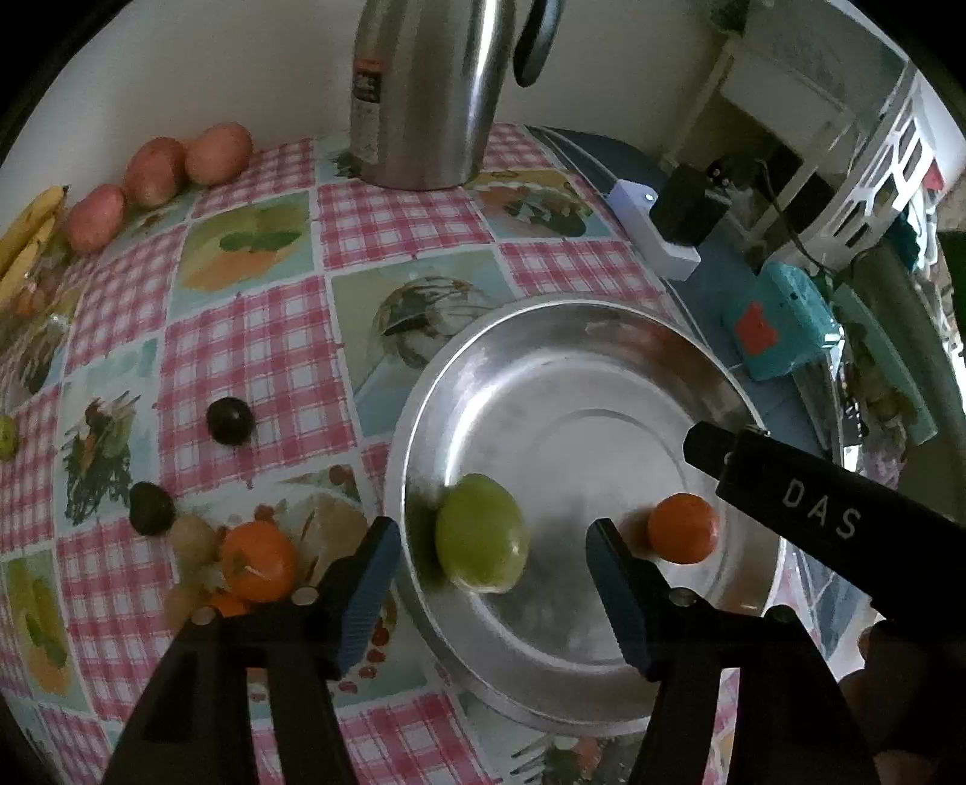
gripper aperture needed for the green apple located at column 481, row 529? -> 3.8 cm
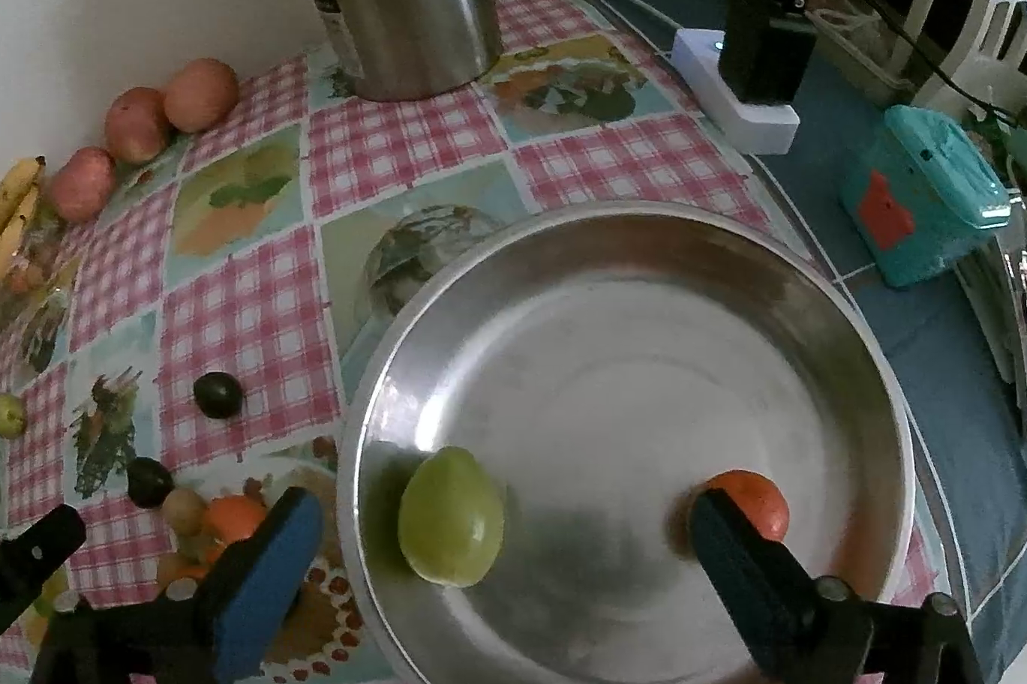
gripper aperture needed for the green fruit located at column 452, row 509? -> 3.7 cm
